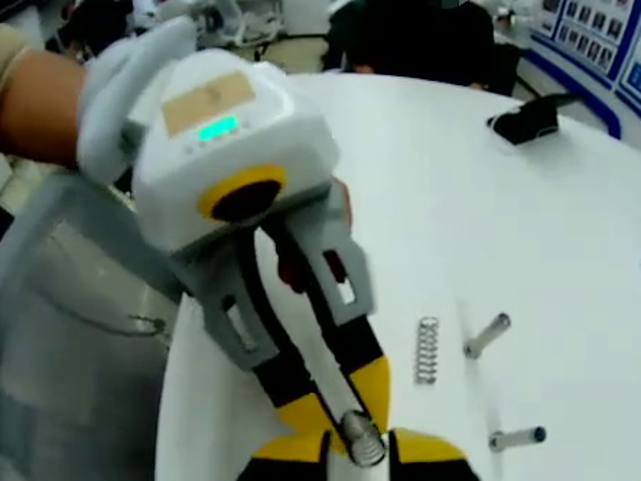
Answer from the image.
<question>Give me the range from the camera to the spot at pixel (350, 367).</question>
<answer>Roughly 130 mm from the viewpoint.</answer>
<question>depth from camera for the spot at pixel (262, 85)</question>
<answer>Close to 76 mm.</answer>
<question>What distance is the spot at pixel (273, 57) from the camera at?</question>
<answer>The spot at pixel (273, 57) sits about 3217 mm away.</answer>
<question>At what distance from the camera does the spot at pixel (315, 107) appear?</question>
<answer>Its depth is about 81 mm.</answer>
